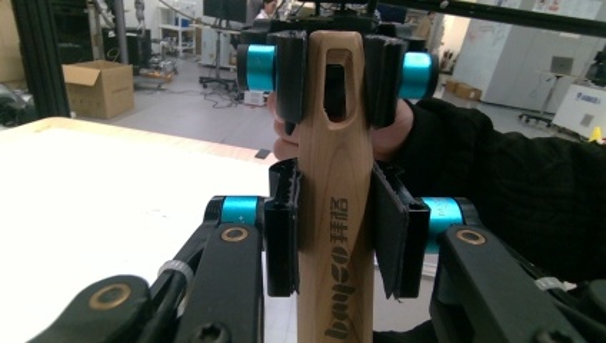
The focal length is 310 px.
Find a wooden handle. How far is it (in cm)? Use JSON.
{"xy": [335, 149], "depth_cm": 7.8}
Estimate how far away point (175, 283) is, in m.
0.062
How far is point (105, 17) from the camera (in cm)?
315.6
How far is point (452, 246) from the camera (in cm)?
6.5
